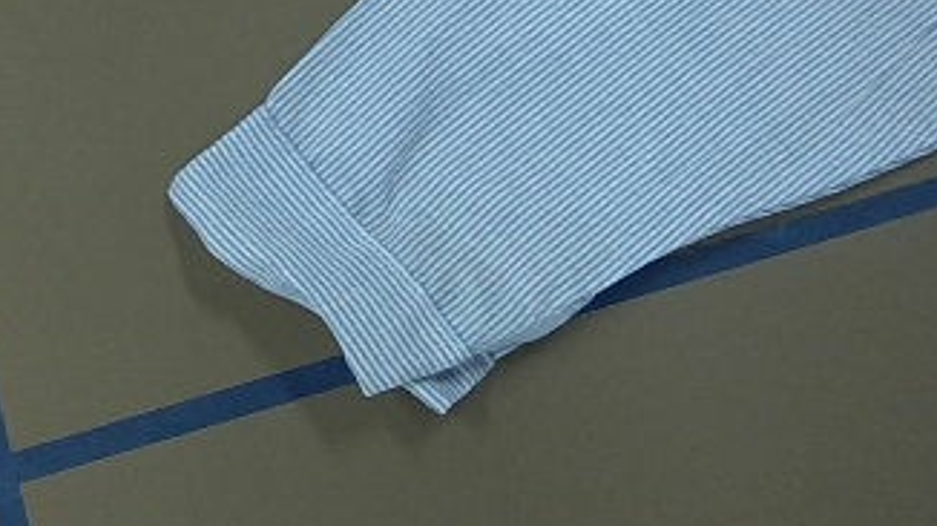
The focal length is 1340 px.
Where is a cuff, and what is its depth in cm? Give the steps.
Pixel: (251, 196)
Edges: (209, 149), (416, 381)
Span in pixels = sqrt((416 - 209)^2 + (381 - 149)^2) = 311 px
True span: about 10.0 cm
Distance from the camera = focal length * true span / span in pixels = 1340 * 10.0 / 311 = 43.1 cm
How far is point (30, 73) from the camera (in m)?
0.45
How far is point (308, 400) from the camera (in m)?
0.43
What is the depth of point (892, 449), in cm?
44.1
